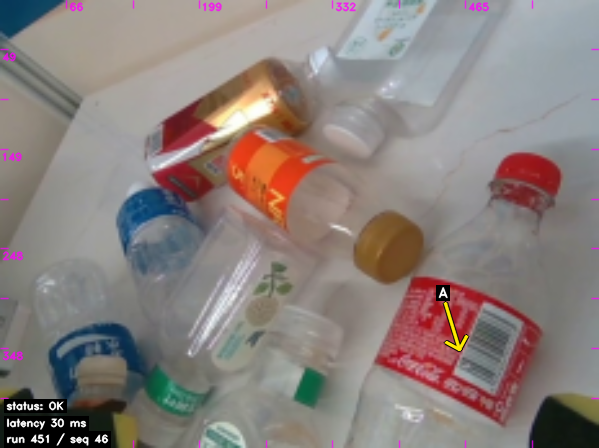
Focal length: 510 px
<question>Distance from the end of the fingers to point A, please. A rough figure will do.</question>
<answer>14 cm.</answer>
